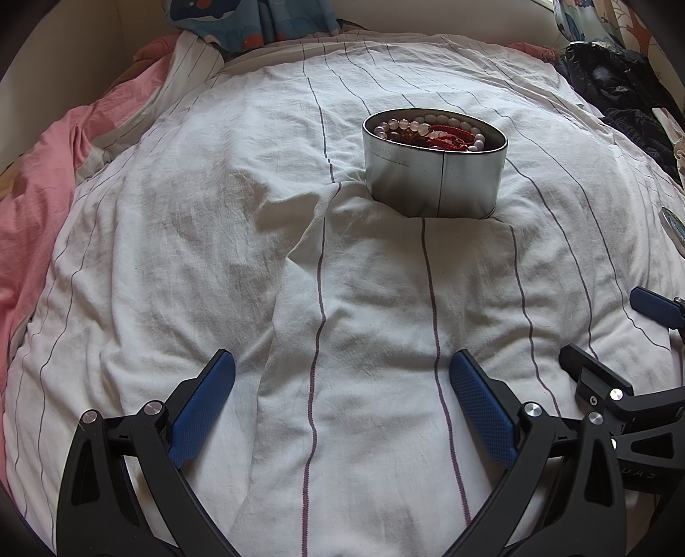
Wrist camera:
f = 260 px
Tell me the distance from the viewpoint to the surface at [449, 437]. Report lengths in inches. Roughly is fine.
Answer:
3 in.
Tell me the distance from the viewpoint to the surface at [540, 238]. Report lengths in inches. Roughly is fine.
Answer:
5 in.
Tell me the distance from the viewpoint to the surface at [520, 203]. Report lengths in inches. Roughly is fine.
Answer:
6 in.
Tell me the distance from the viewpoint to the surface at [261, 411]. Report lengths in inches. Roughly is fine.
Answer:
3 in.
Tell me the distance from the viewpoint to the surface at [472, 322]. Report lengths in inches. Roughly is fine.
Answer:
4 in.
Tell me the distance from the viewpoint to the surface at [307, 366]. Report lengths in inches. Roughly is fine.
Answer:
4 in.
